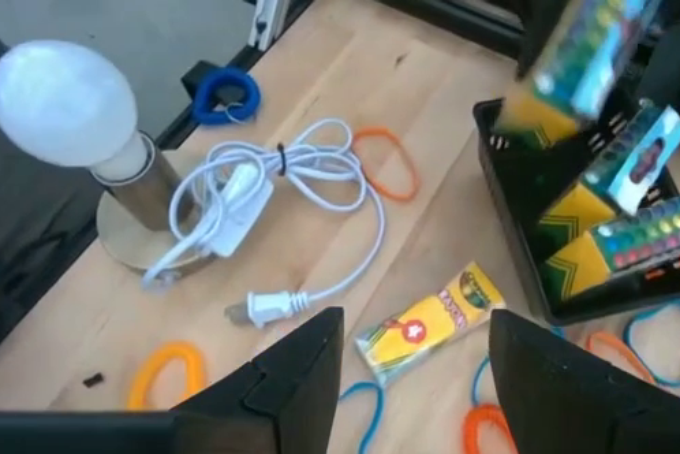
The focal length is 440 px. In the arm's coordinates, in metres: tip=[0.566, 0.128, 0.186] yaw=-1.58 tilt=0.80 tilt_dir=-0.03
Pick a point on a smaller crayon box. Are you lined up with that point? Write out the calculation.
Smaller crayon box: pixel (639, 241)
Going straight down, the gripper lands at: (393, 406)
Offset right in the image ≈ 0.118 m
Offset up in the image ≈ 0.068 m
Image right, in the arm's axes = (cos(yaw), sin(yaw)) = (cos(-1.58), sin(-1.58)) = (-0.009, -1.000)
Image up, in the arm's axes = (-sin(yaw), cos(yaw)) = (1.000, -0.009)
Move = offset right · image right + offset up · image up = 0.118 · (-0.009, -1.000) + 0.068 · (1.000, -0.009) = (0.067, -0.119) m
New position = tip + move = (0.566, 0.128) + (0.067, -0.119) = (0.633, 0.009) m
Distance to move = √(0.067² + (-0.119)²) = 0.137 m
Lined up (within 0.02 m)? 0.137 ≥ 0.02, so no
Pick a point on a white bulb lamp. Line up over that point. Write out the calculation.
White bulb lamp: pixel (63, 107)
Going straight down, the gripper lands at: (393, 406)
Offset right in the image ≈ -0.154 m
Offset up in the image ≈ 0.111 m
Image right, in the arm's axes = (cos(yaw), sin(yaw)) = (cos(-1.58), sin(-1.58)) = (-0.009, -1.000)
Image up, in the arm's axes = (-sin(yaw), cos(yaw)) = (1.000, -0.009)
Move = offset right · image right + offset up · image up = -0.154 · (-0.009, -1.000) + 0.111 · (1.000, -0.009) = (0.112, 0.153) m
New position = tip + move = (0.566, 0.128) + (0.112, 0.153) = (0.678, 0.281) m
Distance to move = √(0.112² + 0.153²) = 0.190 m
Lined up to begin with (within 0.02 m)? 0.190 ≥ 0.02, so no
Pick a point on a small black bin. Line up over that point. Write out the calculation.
Small black bin: pixel (530, 175)
Going straight down, the gripper lands at: (393, 406)
Offset right in the image ≈ 0.101 m
Offset up in the image ≈ 0.160 m
Image right, in the arm's axes = (cos(yaw), sin(yaw)) = (cos(-1.58), sin(-1.58)) = (-0.009, -1.000)
Image up, in the arm's axes = (-sin(yaw), cos(yaw)) = (1.000, -0.009)
Move = offset right · image right + offset up · image up = 0.101 · (-0.009, -1.000) + 0.160 · (1.000, -0.009) = (0.159, -0.102) m
New position = tip + move = (0.566, 0.128) + (0.159, -0.102) = (0.725, 0.026) m
Distance to move = √(0.159² + (-0.102)²) = 0.189 m
Lined up to begin with (within 0.02 m)? 0.189 ≥ 0.02, so no
